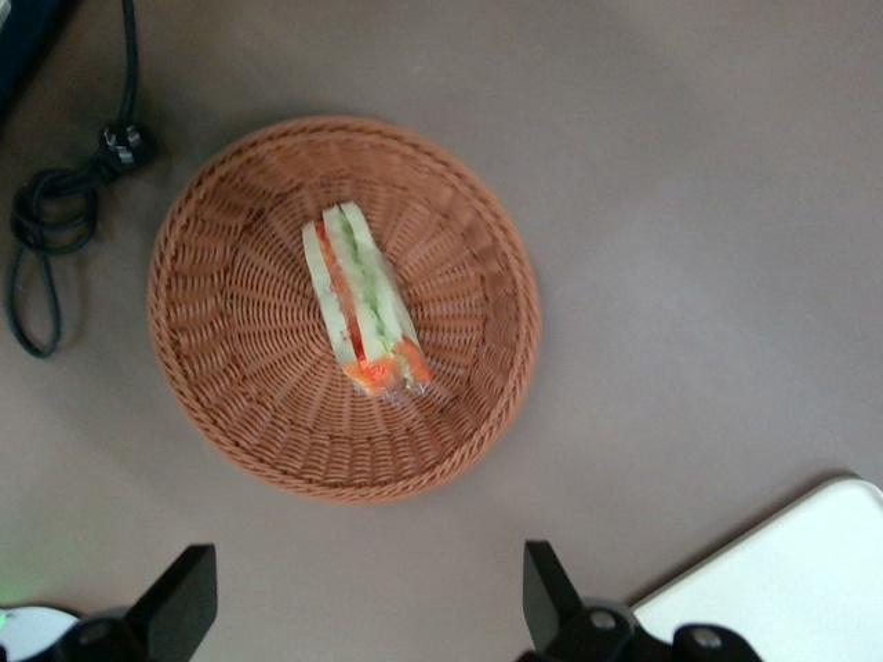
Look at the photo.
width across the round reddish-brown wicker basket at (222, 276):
29 cm
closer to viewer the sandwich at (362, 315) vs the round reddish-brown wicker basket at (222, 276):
The sandwich
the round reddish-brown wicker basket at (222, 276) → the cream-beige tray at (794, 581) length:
57 cm
